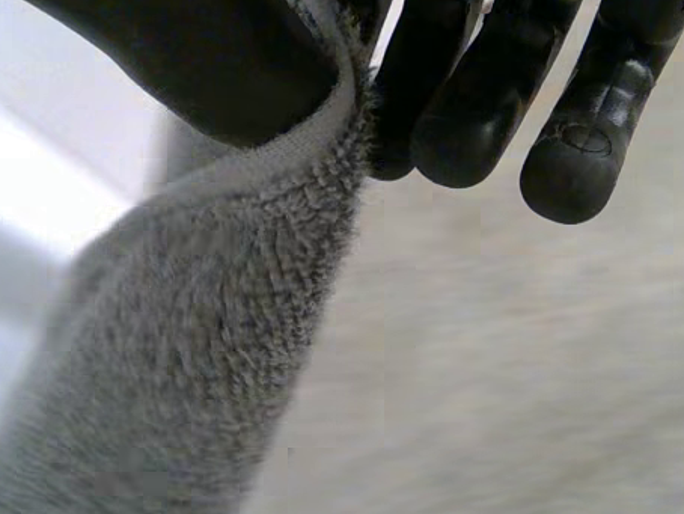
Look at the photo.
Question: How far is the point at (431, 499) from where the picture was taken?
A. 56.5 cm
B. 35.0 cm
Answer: A. 56.5 cm

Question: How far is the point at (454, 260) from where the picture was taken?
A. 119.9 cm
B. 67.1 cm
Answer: B. 67.1 cm

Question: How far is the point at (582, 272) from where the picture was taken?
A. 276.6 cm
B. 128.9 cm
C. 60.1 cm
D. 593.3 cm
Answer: C. 60.1 cm

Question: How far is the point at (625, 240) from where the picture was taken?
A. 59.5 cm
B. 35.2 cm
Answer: A. 59.5 cm

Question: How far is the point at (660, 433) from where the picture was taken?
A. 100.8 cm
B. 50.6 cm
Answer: B. 50.6 cm

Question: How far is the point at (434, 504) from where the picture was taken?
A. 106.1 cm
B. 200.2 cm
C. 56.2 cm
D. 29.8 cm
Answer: C. 56.2 cm

